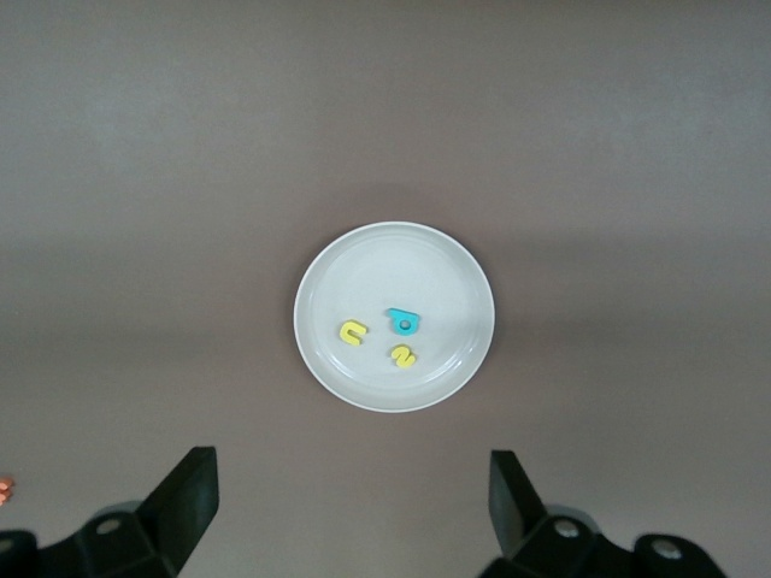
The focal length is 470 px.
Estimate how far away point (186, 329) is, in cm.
48.3
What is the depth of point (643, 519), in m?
0.547
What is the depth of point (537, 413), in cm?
51.3
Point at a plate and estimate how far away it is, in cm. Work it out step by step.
Pixel: (394, 310)
Edge pixels: (294, 316), (494, 316)
Size in pixels = 494 - 294 = 200 px
Actual size ≈ 19.7 cm
Depth = focal length × actual size / size in pixels = 470 × 19.7 / 200 = 46.3 cm
